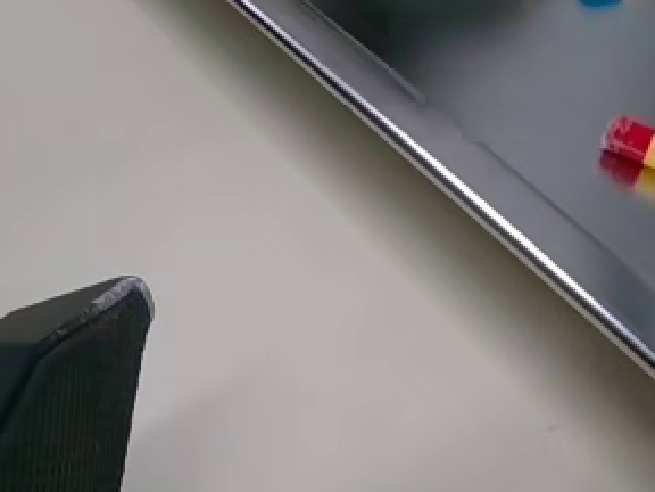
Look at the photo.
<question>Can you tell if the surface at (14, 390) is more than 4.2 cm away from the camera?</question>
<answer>Yes.</answer>
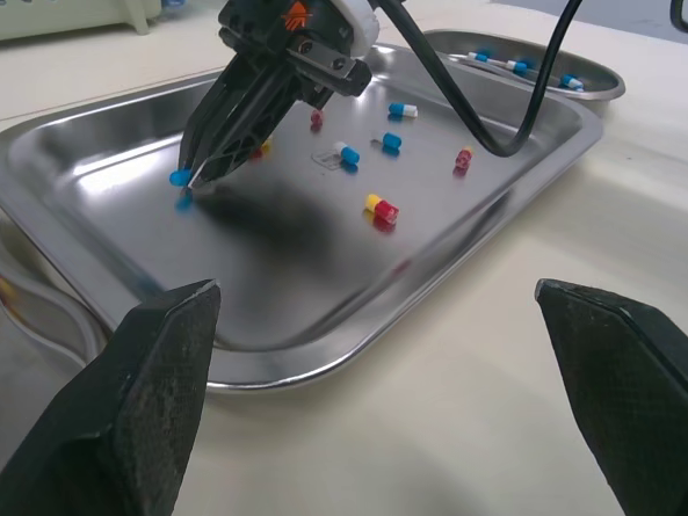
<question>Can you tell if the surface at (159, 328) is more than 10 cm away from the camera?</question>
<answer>No.</answer>
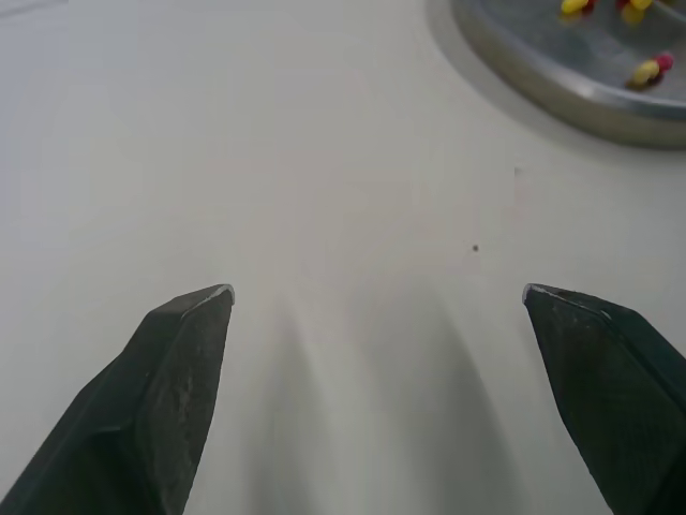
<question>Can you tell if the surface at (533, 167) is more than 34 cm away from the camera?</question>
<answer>No.</answer>
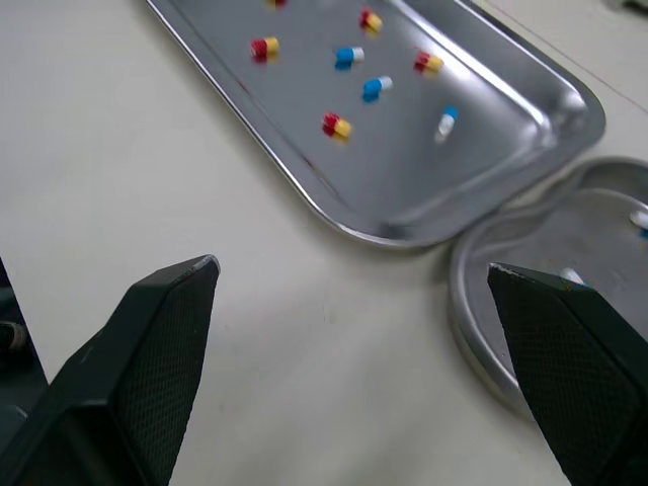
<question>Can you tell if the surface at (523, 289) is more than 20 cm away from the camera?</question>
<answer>No.</answer>
